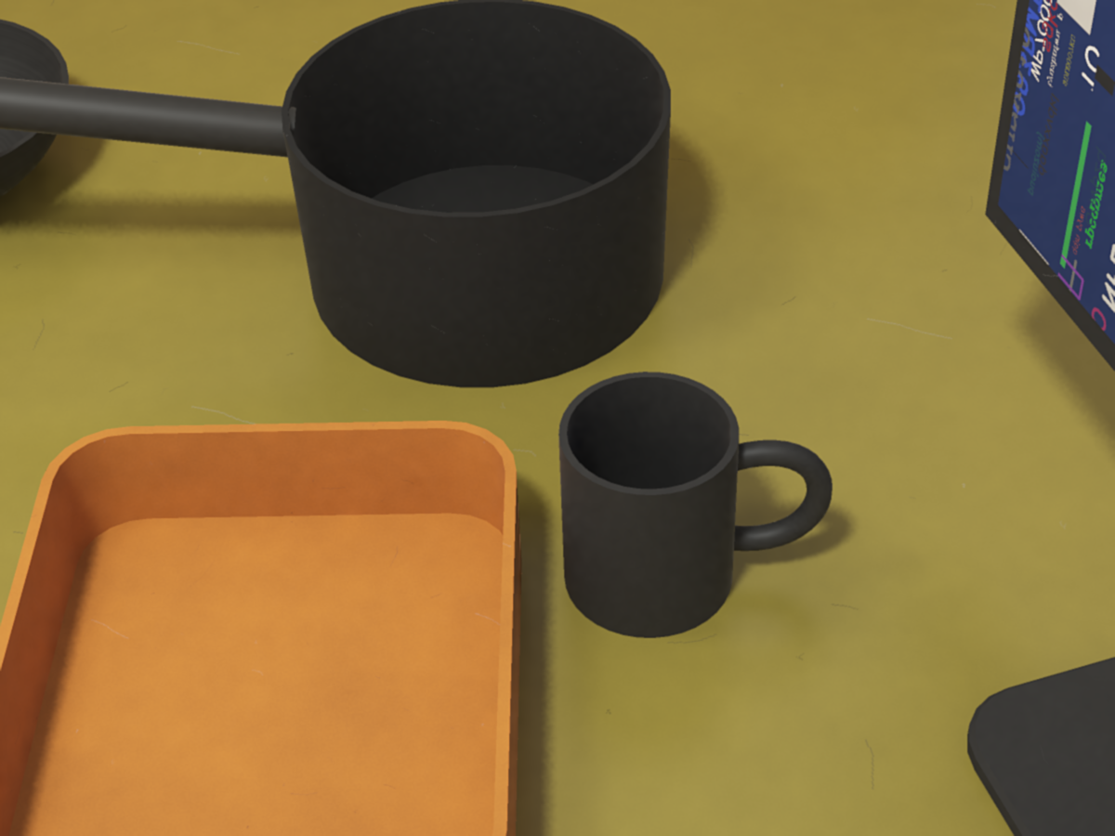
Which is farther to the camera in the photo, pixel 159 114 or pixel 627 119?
pixel 627 119

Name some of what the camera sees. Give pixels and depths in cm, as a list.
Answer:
- pot (446, 148): 96.2 cm

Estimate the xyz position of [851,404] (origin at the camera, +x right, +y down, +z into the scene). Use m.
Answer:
(0.127, -0.006, 0.842)

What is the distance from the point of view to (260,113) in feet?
2.78

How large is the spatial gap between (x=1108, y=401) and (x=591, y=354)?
0.735ft

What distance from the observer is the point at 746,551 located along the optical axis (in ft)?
2.56

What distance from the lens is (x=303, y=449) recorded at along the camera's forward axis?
2.533 feet

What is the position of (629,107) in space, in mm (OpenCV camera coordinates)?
(33, -144, 908)

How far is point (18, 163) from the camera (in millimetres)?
925

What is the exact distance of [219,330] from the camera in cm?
89.1

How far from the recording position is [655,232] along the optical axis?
2.830ft

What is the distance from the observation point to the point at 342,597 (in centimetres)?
76.4

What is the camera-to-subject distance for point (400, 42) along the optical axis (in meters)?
0.92

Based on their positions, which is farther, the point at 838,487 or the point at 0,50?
the point at 0,50

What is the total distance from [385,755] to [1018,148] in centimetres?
32.3

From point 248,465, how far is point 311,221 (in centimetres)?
12.3
